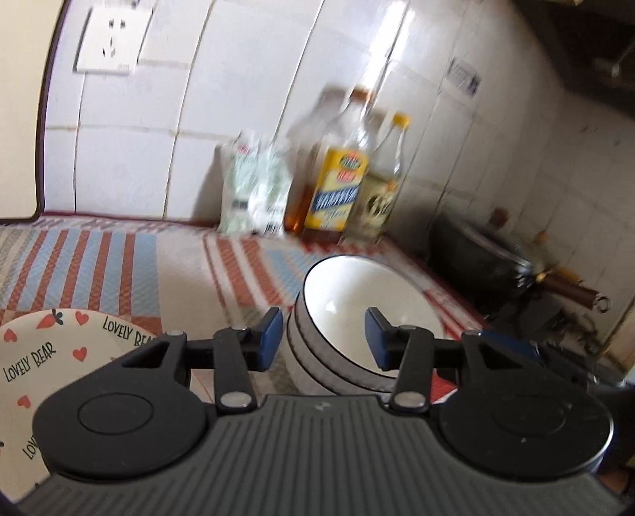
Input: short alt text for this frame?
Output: Gripper reaching toward stacked bowls on kitchen counter
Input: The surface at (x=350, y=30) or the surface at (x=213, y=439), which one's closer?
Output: The surface at (x=213, y=439)
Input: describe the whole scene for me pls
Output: A kitchen counter covered with a striped, patterned cloth runs along a white tiled wall, with a stack of white bowls between the gripper's black and blue fingers. A plate with hearts and printed words is on the left, and a plastic bag and some bottles stand against the wall. A dark pan with a wooden handle is at the back right.
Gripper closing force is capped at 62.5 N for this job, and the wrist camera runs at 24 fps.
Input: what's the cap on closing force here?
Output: The closing force is capped at 62.5 N.
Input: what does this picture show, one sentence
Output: A two-fingered gripper is positioned in front of stacked white bowls on a cloth-covered kitchen counter, with bottles, a plastic bag and a pan behind.
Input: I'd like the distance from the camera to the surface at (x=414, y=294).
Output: 24.5 cm
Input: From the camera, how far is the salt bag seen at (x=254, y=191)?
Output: 41.9 cm
